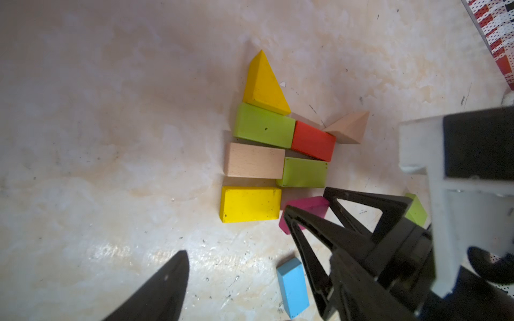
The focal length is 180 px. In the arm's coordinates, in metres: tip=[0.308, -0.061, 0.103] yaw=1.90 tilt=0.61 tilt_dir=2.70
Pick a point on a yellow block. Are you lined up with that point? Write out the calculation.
Yellow block: at (249, 204)
Where the gripper would land if lowered vertically: (222, 214)
Gap right in the picture ≈ 0.025 m
Gap up in the picture ≈ 0.006 m
Picture right, in the arm's axes = (cos(yaw), sin(yaw)) = (cos(1.90), sin(1.90)) = (-0.323, 0.946)
Picture up, in the arm's axes = (-sin(yaw), cos(yaw)) = (-0.946, -0.323)
Move = gap right × picture right + gap up × picture up = 0.025 × (-0.323, 0.946) + 0.006 × (-0.946, -0.323) = (-0.014, 0.022) m
Target = tip + move = (0.308, -0.061) + (-0.014, 0.022) = (0.294, -0.039) m
Length of the move = √((-0.014)² + 0.022²) = 0.026 m
Lined up (within 0.02 m)? 0.026 ≥ 0.02, so no
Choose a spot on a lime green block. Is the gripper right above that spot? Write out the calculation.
Lime green block: at (263, 126)
Where the gripper would land if lowered vertically: (222, 214)
Gap right in the picture ≈ 0.039 m
Gap up in the picture ≈ 0.077 m
Picture right, in the arm's axes = (cos(yaw), sin(yaw)) = (cos(1.90), sin(1.90)) = (-0.323, 0.946)
Picture up, in the arm's axes = (-sin(yaw), cos(yaw)) = (-0.946, -0.323)
Move = gap right × picture right + gap up × picture up = 0.039 × (-0.323, 0.946) + 0.077 × (-0.946, -0.323) = (-0.085, 0.012) m
Target = tip + move = (0.308, -0.061) + (-0.085, 0.012) = (0.223, -0.049) m
Length of the move = √((-0.085)² + 0.012²) = 0.086 m
Lined up (within 0.02 m)? 0.086 ≥ 0.02, so no
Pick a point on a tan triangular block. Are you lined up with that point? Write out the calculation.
Tan triangular block: at (348, 128)
Where the gripper would land if lowered vertically: (222, 214)
Gap right in the picture ≈ 0.138 m
Gap up in the picture ≈ 0.077 m
Picture right, in the arm's axes = (cos(yaw), sin(yaw)) = (cos(1.90), sin(1.90)) = (-0.323, 0.946)
Picture up, in the arm's axes = (-sin(yaw), cos(yaw)) = (-0.946, -0.323)
Move = gap right × picture right + gap up × picture up = 0.138 × (-0.323, 0.946) + 0.077 × (-0.946, -0.323) = (-0.117, 0.106) m
Target = tip + move = (0.308, -0.061) + (-0.117, 0.106) = (0.191, 0.045) m
Length of the move = √((-0.117)² + 0.106²) = 0.158 m
Lined up (within 0.02 m)? 0.158 ≥ 0.02, so no
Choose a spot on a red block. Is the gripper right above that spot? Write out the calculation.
Red block: at (313, 142)
Where the gripper would land if lowered vertically: (222, 214)
Gap right in the picture ≈ 0.101 m
Gap up in the picture ≈ 0.064 m
Picture right, in the arm's axes = (cos(yaw), sin(yaw)) = (cos(1.90), sin(1.90)) = (-0.323, 0.946)
Picture up, in the arm's axes = (-sin(yaw), cos(yaw)) = (-0.946, -0.323)
Move = gap right × picture right + gap up × picture up = 0.101 × (-0.323, 0.946) + 0.064 × (-0.946, -0.323) = (-0.093, 0.075) m
Target = tip + move = (0.308, -0.061) + (-0.093, 0.075) = (0.215, 0.014) m
Length of the move = √((-0.093)² + 0.075²) = 0.119 m
Lined up (within 0.02 m)? 0.119 ≥ 0.02, so no
